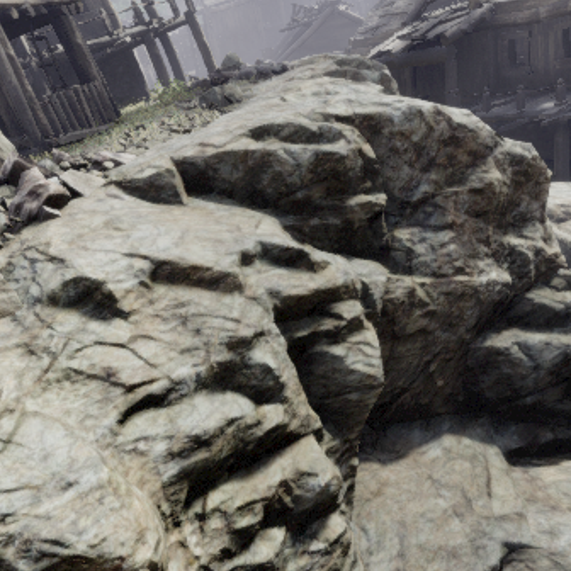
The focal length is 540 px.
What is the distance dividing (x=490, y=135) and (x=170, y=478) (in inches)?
269

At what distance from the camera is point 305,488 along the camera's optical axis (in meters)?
4.30

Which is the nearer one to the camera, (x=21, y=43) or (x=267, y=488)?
(x=267, y=488)

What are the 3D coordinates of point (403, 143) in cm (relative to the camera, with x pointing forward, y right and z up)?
(794, 160, 184)

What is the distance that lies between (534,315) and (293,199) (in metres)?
4.31

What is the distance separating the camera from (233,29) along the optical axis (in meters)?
62.2

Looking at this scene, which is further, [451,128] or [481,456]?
[451,128]

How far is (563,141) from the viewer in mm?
19566

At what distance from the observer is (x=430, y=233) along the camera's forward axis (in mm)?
7707

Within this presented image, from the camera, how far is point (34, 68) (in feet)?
64.1

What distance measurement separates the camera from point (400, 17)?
2857 centimetres

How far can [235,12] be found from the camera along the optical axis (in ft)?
203

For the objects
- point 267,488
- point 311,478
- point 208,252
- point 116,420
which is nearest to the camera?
point 116,420

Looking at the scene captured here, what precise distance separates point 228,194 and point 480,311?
12.9ft

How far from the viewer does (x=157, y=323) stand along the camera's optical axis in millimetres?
4388

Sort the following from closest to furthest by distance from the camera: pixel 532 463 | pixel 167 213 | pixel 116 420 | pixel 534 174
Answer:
1. pixel 116 420
2. pixel 167 213
3. pixel 532 463
4. pixel 534 174

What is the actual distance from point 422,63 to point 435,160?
1756 centimetres

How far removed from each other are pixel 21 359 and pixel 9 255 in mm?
1217

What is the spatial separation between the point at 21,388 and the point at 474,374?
259 inches

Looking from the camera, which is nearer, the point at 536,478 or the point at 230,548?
the point at 230,548

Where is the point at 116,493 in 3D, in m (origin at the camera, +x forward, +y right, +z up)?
(3.01, -1.00, -1.23)

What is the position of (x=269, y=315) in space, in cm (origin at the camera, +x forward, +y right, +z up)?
(494, -15, -30)

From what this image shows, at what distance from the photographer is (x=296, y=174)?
691cm
